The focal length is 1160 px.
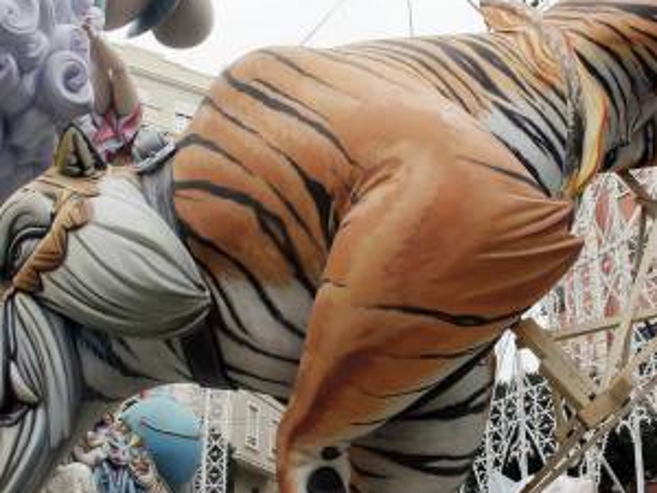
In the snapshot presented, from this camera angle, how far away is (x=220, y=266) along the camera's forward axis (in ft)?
10.2

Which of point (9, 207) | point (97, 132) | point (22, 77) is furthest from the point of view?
point (97, 132)

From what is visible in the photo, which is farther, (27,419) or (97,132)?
(97,132)

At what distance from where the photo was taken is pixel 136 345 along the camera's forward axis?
10.4ft

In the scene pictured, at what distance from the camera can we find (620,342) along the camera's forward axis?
350 centimetres

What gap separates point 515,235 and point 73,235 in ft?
3.73

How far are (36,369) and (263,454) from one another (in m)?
27.8

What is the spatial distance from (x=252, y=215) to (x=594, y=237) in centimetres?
1253

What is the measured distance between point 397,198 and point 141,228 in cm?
70

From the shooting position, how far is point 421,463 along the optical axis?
3307mm

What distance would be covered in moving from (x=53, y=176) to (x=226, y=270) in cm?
61

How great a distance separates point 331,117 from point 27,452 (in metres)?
1.14

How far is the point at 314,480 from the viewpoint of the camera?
2.81m

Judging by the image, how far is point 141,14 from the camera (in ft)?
21.8

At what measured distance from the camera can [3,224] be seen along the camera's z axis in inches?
126

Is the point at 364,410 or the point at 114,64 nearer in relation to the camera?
the point at 364,410

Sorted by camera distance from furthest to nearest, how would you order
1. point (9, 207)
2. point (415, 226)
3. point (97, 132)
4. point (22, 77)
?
point (97, 132) > point (22, 77) > point (9, 207) > point (415, 226)

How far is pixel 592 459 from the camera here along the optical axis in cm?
1438

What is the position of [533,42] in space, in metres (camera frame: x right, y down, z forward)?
(0.65, -0.65, 3.65)

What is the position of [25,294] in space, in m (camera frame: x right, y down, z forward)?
(-0.78, 0.13, 3.10)

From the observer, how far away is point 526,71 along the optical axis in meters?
3.52

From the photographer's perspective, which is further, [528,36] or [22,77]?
[22,77]

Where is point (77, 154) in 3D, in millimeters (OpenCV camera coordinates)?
(-692, -256, 3349)
